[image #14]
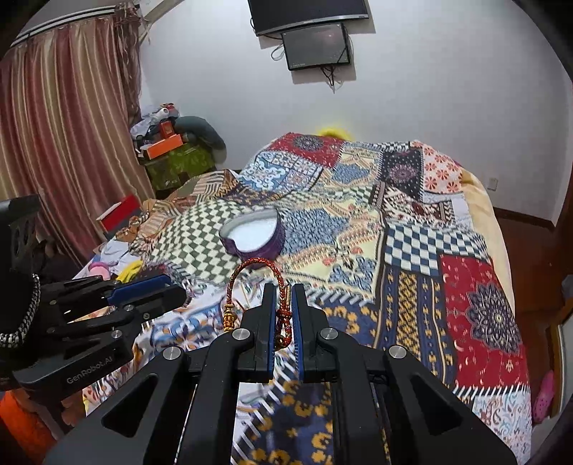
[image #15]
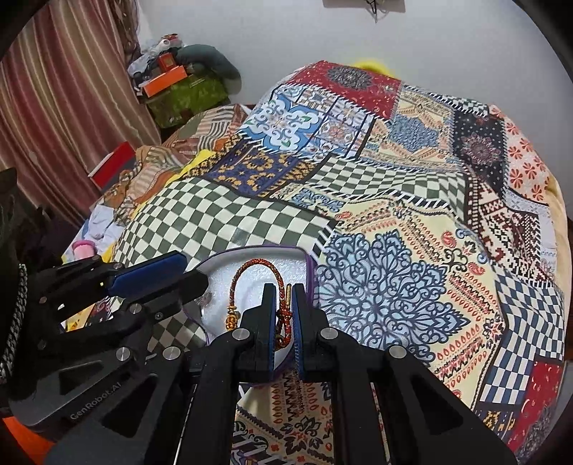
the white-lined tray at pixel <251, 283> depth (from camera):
0.5 feet.
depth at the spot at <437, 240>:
0.5 feet.
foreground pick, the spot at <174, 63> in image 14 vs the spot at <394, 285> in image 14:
The spot at <394, 285> in image 14.
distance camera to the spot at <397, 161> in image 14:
2.0 feet.
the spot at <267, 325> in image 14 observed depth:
0.3 feet.
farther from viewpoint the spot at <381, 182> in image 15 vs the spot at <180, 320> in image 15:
The spot at <381, 182> in image 15.
